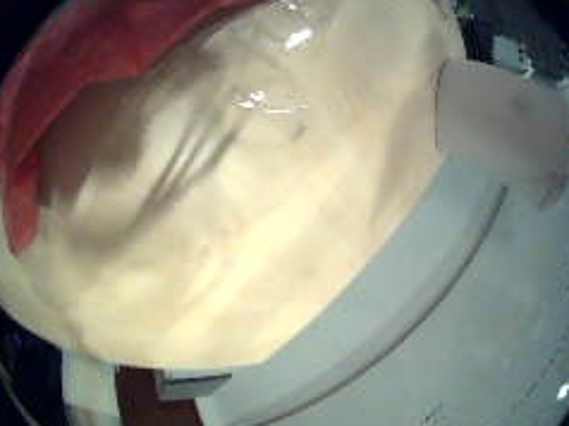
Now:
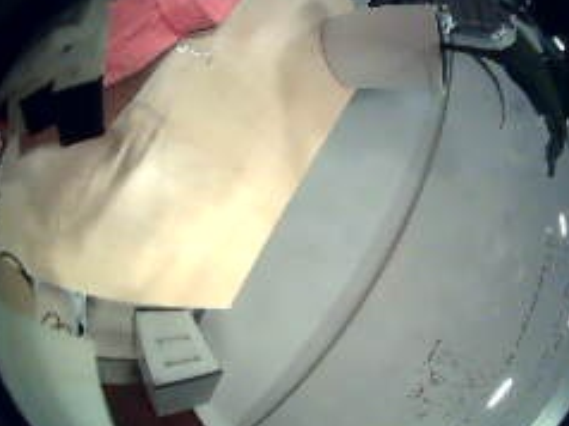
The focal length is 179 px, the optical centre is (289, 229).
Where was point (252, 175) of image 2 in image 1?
[322, 271]
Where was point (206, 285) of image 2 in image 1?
[248, 352]
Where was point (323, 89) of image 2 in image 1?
[423, 161]
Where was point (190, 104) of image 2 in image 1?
[265, 207]
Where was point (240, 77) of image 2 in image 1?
[341, 160]
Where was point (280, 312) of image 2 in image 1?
[302, 339]
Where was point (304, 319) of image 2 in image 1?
[324, 353]
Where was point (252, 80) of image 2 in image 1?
[355, 162]
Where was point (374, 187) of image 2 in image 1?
[427, 240]
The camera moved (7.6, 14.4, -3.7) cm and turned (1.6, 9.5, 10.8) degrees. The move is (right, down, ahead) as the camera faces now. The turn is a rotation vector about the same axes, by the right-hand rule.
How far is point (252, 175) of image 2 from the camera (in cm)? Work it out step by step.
Same point in image 1: (322, 271)
Lens distortion: small
Corrected for the turn = (322, 271) rotated by (-1.6, -9.5, -10.8) degrees = (300, 271)
Disparity in y = 271 - 175 = 96 px
Pixels from centre = 271 - 229 = 42 px
Depth = (focal length * move down - pixels from centre * move ahead) / disparity = (179 * 14.4 - 42 * (-3.7)) / 96 = (2577.6 - (-155.4)) / 96 = 2733 / 96 = 28.5 cm
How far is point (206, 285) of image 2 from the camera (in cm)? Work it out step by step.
Same point in image 1: (248, 352)
Lens distortion: too large to triangulate
Estimated depth: about 30.2 cm
